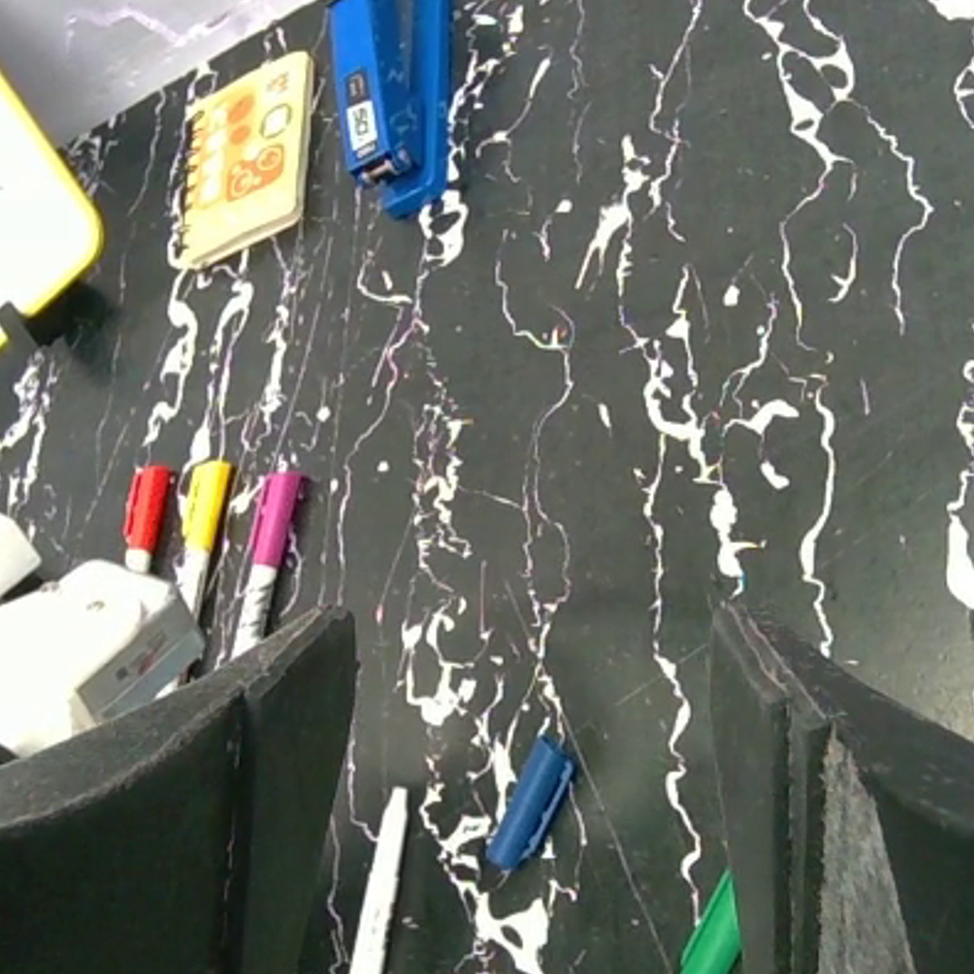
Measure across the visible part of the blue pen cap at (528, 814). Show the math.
Physical span ~ 4.3 cm
Endpoints: (504, 870), (561, 744)
Span in the image = sqrt((561 - 504)**2 + (870 - 744)**2) = 138 px
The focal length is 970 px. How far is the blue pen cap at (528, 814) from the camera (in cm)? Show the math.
Distance from the camera = focal length * physical span / span in the image = 970 * 4.3 / 138 = 30.2 cm
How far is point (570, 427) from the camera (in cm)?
34.9
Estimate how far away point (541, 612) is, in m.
0.333
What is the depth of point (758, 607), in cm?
29.3
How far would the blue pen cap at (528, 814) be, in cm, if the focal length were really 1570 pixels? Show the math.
Distance from the camera = focal length * physical span / span in the image = 1570 * 4.3 / 138 = 48.9 cm
